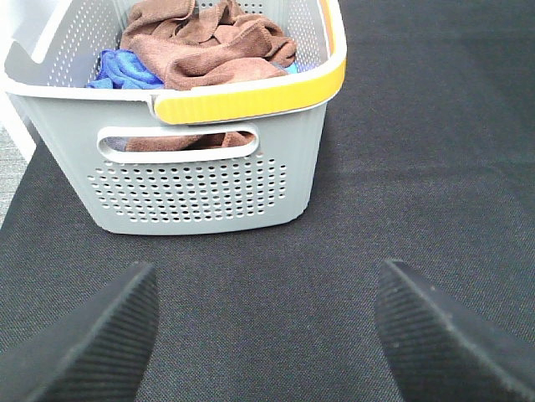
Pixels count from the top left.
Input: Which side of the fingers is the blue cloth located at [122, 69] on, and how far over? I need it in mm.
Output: 162 mm to the left
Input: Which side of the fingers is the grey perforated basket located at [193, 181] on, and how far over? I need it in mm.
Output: 58 mm to the left
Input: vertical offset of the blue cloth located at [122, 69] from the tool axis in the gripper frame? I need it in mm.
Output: 24 mm up
